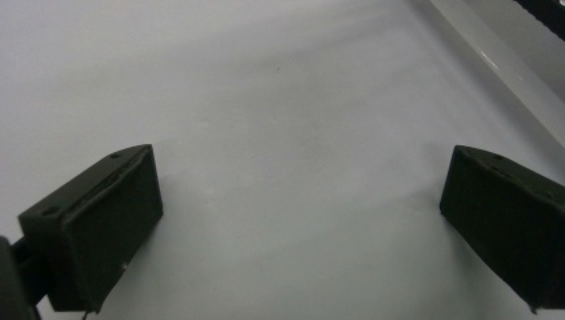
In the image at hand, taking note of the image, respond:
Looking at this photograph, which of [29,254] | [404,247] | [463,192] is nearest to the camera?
[29,254]

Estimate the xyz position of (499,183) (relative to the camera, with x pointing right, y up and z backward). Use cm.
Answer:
(6.0, -0.6, -7.9)

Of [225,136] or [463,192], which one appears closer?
[463,192]

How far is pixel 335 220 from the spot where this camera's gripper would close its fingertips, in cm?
2.8

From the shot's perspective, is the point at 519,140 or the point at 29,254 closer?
the point at 29,254

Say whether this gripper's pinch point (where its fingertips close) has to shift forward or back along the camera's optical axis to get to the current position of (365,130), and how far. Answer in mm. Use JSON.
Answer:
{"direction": "forward", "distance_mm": 29}

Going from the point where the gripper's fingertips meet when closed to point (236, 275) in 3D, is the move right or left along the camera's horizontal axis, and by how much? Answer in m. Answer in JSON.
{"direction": "left", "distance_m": 0.029}

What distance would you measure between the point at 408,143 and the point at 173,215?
0.366ft

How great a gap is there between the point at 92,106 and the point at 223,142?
7.3cm

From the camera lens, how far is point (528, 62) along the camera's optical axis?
0.15m

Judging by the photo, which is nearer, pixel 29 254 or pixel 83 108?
pixel 29 254

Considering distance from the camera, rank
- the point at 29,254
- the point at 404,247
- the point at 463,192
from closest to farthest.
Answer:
the point at 29,254
the point at 463,192
the point at 404,247

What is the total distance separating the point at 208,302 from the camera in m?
0.12

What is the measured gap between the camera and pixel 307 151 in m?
0.14

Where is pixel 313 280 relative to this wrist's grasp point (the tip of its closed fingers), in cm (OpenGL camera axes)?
(0.3, -4.2, -0.6)

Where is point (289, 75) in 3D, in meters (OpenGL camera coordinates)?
(0.004, 0.045, -0.155)

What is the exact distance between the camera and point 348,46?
16.1cm

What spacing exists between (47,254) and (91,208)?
1.3 cm

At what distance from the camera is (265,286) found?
0.390 feet

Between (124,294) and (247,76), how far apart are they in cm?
11.2

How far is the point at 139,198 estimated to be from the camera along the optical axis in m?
0.09

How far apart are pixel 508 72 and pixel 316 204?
124mm

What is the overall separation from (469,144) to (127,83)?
0.585ft

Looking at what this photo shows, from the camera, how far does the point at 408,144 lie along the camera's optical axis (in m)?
0.14

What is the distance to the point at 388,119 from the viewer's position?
0.14 metres

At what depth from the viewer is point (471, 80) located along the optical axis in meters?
0.15

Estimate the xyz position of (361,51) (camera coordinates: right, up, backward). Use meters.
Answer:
(0.044, 0.060, -0.160)
